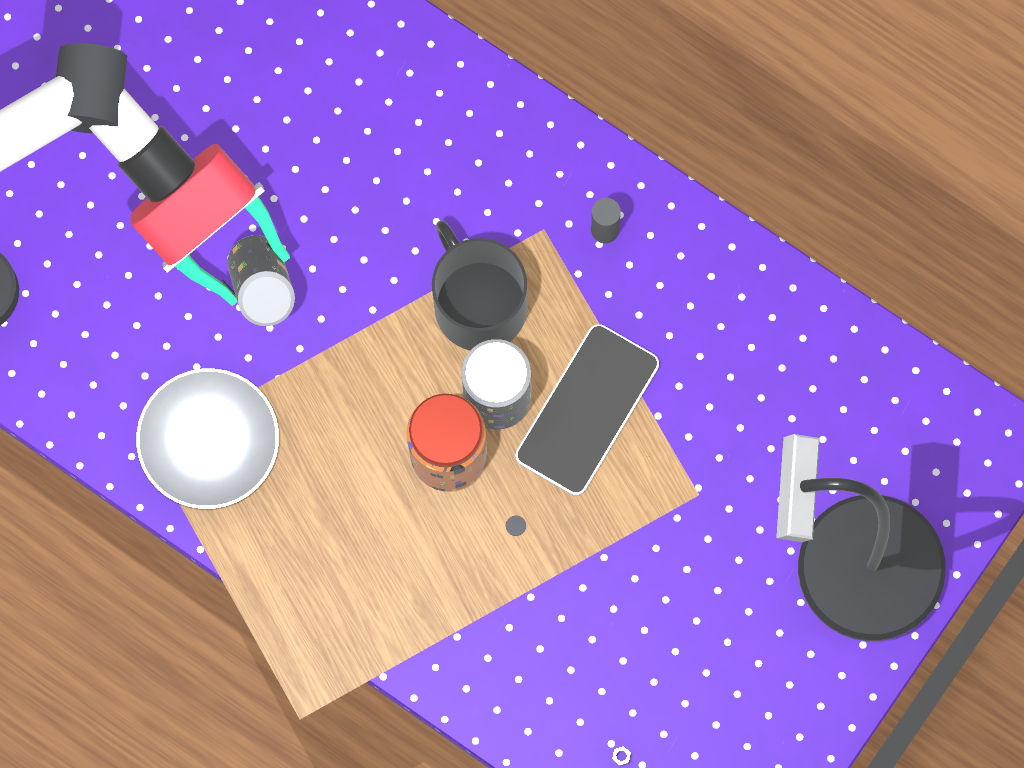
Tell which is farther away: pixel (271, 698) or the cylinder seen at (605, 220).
pixel (271, 698)
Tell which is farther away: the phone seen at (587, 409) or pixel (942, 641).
pixel (942, 641)
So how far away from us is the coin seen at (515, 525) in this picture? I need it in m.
4.16 m
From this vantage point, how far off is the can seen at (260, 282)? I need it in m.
3.96 m
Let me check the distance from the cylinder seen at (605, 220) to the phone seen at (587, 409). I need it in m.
0.19 m
